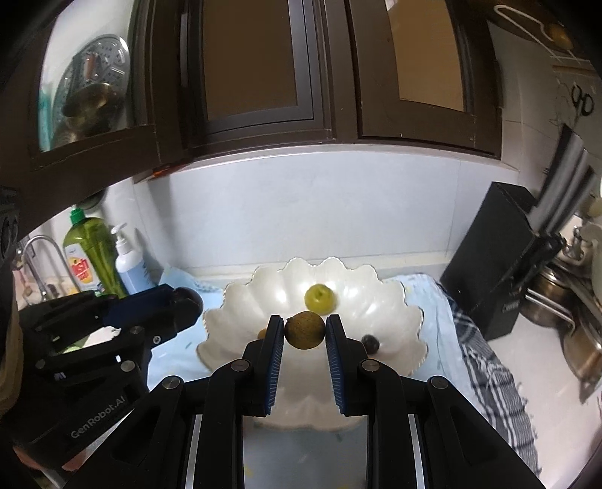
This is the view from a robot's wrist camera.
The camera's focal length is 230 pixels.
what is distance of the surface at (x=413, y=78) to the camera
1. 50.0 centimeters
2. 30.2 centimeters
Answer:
2
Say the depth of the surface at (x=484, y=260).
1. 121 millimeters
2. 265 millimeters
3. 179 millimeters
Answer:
2
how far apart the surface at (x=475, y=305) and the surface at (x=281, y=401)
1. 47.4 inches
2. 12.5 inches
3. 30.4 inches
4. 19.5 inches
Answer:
2
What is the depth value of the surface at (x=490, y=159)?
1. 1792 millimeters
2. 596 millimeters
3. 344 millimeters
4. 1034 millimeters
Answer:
3
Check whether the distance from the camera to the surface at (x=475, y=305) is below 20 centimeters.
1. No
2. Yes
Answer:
1
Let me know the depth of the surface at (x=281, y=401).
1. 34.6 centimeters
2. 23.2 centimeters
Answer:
2
